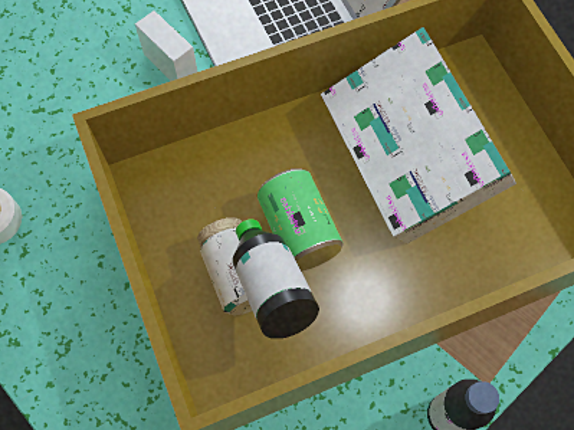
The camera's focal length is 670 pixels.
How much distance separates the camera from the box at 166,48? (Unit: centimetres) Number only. 91.1
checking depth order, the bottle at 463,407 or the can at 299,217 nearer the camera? bottle
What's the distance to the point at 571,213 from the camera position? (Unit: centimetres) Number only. 89.3
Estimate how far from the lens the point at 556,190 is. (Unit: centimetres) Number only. 90.6
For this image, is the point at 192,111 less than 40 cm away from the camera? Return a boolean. False
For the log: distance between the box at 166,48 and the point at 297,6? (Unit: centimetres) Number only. 22.0
